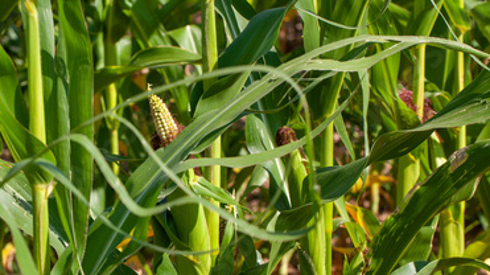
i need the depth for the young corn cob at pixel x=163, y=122 About 132.0 cm
